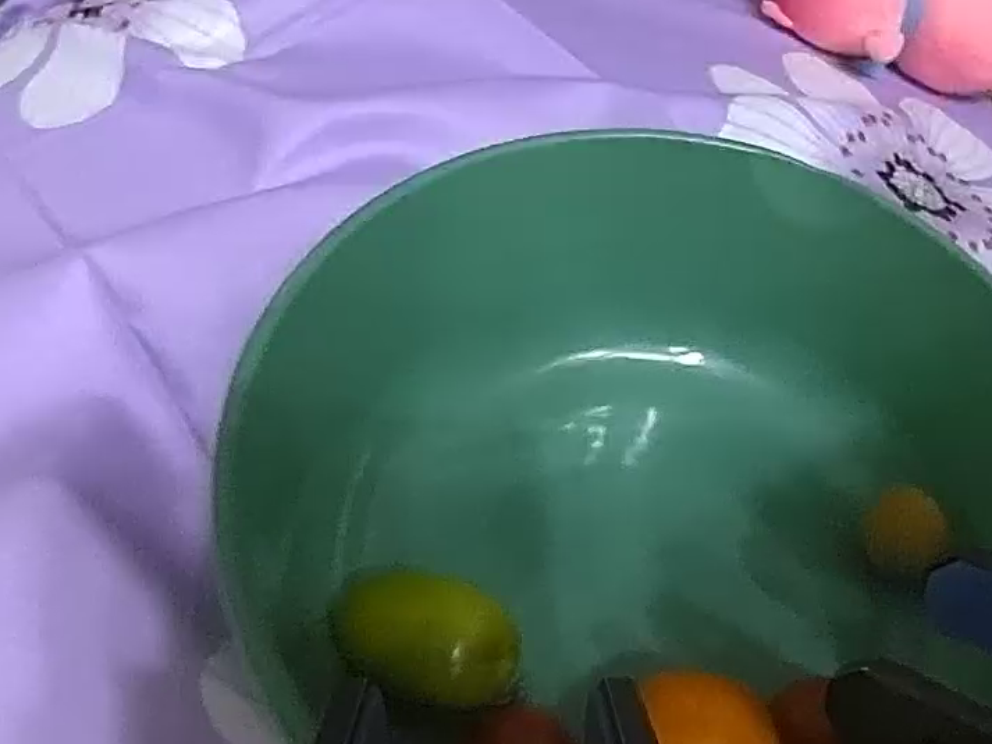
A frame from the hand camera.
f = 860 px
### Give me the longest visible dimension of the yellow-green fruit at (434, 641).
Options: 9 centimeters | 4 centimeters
4 centimeters

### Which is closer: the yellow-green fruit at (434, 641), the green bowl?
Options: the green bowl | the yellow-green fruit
the yellow-green fruit

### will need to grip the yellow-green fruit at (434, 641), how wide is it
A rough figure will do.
3 centimeters

